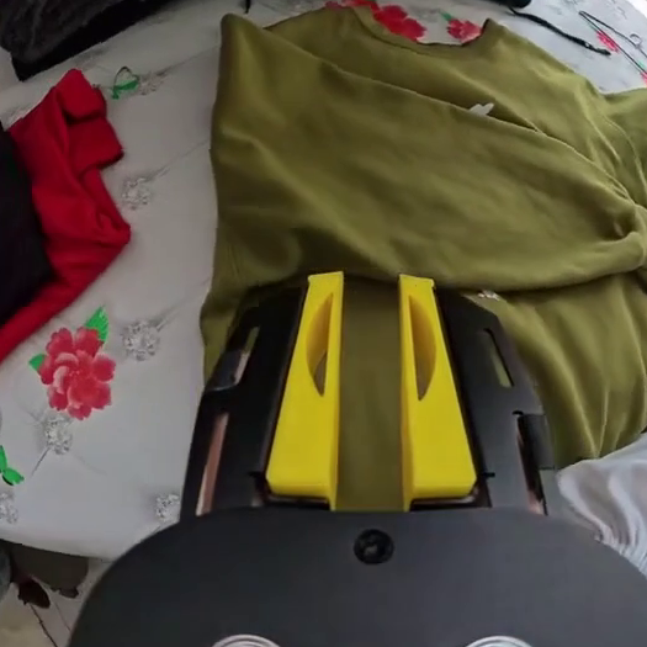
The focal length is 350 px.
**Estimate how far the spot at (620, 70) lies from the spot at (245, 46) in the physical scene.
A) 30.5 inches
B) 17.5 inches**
A

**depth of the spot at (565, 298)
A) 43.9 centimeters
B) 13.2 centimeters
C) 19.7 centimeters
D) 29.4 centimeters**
D

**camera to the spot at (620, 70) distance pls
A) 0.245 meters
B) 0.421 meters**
B

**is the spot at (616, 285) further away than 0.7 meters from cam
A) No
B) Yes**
A

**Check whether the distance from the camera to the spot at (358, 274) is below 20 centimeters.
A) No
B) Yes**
A

